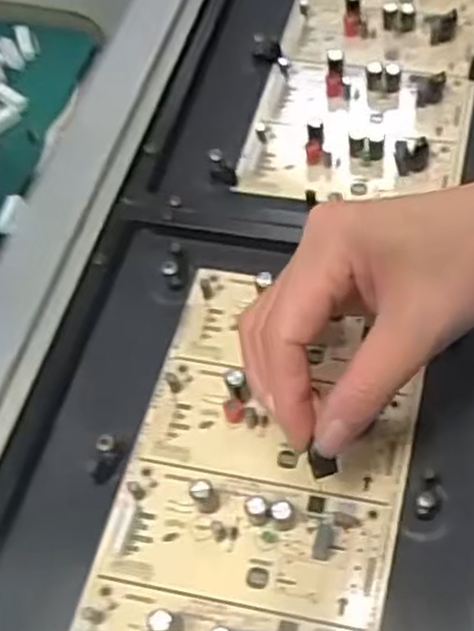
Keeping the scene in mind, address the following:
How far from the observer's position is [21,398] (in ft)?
1.17

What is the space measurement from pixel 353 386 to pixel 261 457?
8.1cm

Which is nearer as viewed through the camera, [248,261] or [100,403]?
[100,403]

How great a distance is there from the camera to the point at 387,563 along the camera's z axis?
0.29 m

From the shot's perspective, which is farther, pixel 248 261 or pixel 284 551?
pixel 248 261

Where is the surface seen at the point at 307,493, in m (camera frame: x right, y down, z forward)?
(0.032, 0.080, 0.310)

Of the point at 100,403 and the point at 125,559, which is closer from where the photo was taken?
the point at 125,559

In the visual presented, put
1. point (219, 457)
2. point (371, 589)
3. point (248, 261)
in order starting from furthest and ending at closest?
point (248, 261)
point (219, 457)
point (371, 589)

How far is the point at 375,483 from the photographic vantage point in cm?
30.9

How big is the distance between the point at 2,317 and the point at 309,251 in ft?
0.66

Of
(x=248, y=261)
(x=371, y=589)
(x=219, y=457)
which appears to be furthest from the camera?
(x=248, y=261)

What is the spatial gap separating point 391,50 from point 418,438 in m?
0.27

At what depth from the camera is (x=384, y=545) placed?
0.29m

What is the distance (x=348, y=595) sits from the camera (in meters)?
0.28

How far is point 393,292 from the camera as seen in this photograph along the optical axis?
25.5 cm

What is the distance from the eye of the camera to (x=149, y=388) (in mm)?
365

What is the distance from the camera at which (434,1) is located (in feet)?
1.65

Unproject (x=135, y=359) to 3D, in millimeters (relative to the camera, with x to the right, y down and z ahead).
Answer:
(-50, 24, 370)

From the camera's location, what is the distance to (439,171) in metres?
0.41

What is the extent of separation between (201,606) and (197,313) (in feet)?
0.50

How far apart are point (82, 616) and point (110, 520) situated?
0.142ft

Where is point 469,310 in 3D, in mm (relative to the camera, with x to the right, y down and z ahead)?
(85, -1, 255)

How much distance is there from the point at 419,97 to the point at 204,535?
0.948ft
